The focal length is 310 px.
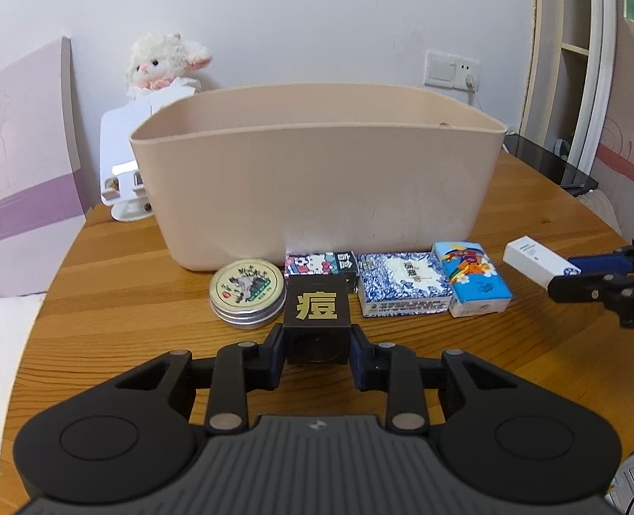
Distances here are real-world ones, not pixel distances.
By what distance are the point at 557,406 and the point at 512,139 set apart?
0.963m

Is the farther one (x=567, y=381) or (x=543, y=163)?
(x=543, y=163)

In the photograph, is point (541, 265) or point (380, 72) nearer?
point (541, 265)

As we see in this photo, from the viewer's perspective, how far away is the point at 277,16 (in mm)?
483

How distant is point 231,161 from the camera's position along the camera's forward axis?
0.572 ft

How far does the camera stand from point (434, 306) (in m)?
0.210

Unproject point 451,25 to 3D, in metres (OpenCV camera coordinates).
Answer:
(0.332, -0.572, 0.555)

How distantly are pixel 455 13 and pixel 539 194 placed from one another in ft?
1.723

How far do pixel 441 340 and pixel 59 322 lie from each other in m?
0.311

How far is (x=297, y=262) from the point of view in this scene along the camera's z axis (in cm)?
22.4

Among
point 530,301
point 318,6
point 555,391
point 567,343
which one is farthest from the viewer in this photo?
point 318,6

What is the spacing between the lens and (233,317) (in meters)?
0.196

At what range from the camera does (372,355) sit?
10.8cm

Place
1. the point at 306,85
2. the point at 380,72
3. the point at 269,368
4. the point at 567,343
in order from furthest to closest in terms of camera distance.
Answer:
1. the point at 380,72
2. the point at 306,85
3. the point at 567,343
4. the point at 269,368

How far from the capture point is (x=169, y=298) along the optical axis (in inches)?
8.96

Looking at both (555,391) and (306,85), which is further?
(306,85)

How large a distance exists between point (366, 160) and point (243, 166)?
75 millimetres

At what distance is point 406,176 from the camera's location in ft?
0.650

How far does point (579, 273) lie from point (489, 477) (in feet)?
0.640

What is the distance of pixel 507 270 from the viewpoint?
25.3cm

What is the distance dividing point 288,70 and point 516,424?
2.224 feet

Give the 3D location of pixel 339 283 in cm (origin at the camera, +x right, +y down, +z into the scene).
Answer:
(1.1, 1.3, 16.1)

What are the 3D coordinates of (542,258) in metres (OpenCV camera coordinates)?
(0.165, 0.001, 0.184)
